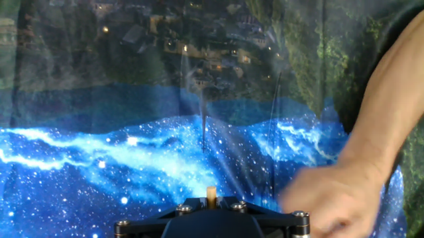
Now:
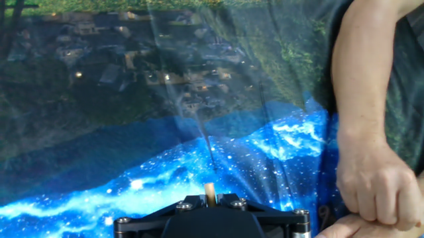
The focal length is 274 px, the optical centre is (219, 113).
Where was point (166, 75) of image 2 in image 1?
[185, 46]
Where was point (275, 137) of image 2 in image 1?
[276, 135]
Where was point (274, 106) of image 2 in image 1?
[286, 103]
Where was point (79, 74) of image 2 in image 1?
[106, 29]
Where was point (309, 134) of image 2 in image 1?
[312, 143]
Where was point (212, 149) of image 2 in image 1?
[206, 129]
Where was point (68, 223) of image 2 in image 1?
[70, 156]
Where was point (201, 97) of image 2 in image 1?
[212, 76]
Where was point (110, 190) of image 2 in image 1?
[109, 139]
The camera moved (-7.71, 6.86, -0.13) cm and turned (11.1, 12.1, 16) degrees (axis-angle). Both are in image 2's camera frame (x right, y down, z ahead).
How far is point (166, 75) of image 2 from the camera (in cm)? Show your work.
In image 1: (185, 46)
Lens distortion: small
With the camera's turn undone = (185, 46) rotated by (-11.1, -12.1, -16) degrees = (115, 118)
Disparity in x = 115 − 166 = -51 px
Pixels from centre = 115 − 219 = -104 px
Depth = (focal length × move right − pixels from centre × move ahead) / disparity = (274 × (-7.71) − (-104) × (-0.13)) / (-51) = (-2112.54 − 13.52) / (-51) = -2126.06 / (-51) = 41.7 cm
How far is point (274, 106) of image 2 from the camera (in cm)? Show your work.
In image 1: (286, 103)
Lens distortion: small
With the camera's turn undone = (286, 103) rotated by (-11.1, -12.1, -16) degrees = (230, 146)
Disparity in x = 230 − 274 = -44 px
Pixels from centre = 230 − 219 = 11 px
Depth = (focal length × move right − pixels from centre × move ahead) / disparity = (274 × (-7.71) − 11 × (-0.13)) / (-44) = (-2112.54 − (-1.43)) / (-44) = -2111.11 / (-44) = 48.0 cm
